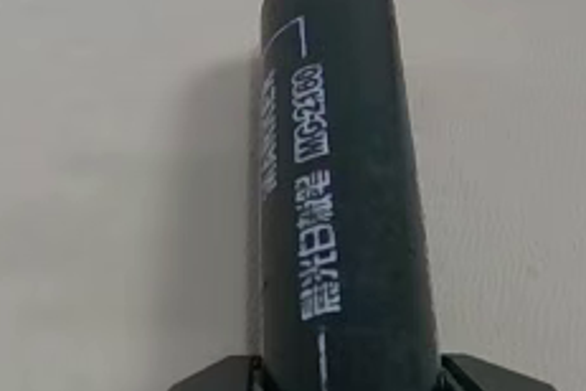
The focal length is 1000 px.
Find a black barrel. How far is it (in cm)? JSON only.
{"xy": [348, 323], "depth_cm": 9.4}
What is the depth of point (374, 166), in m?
0.11
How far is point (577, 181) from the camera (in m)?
0.13
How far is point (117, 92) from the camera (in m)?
0.15
